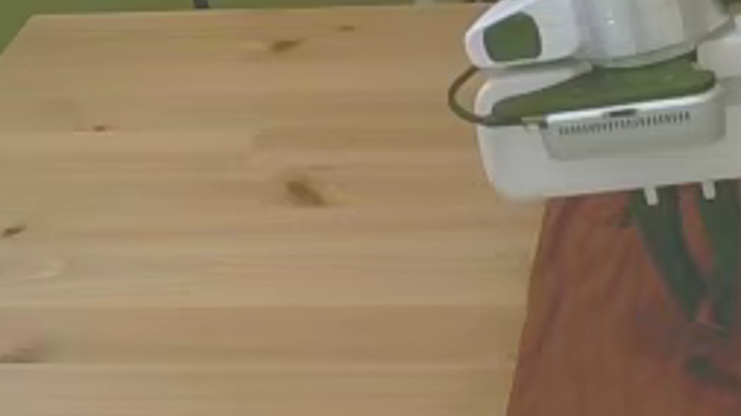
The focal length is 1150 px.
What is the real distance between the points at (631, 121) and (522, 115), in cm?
5.8
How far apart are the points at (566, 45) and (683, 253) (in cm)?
14.0
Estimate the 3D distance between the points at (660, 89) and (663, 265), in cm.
10.1
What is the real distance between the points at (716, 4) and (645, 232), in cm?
13.3
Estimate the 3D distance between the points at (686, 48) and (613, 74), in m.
0.037
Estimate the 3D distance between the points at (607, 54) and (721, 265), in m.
0.137
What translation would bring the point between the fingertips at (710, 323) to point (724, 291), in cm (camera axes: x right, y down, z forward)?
0.4, -2.1, -2.2
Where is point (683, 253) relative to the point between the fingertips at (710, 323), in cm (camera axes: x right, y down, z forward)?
-1.6, -4.0, -1.4
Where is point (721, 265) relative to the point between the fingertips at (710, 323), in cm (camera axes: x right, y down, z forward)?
0.2, -3.6, -2.7
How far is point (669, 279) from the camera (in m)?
0.610
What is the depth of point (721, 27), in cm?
54.8
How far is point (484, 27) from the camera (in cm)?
57.0
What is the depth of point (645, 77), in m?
0.551
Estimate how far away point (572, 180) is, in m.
0.598
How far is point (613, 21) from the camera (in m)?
0.531
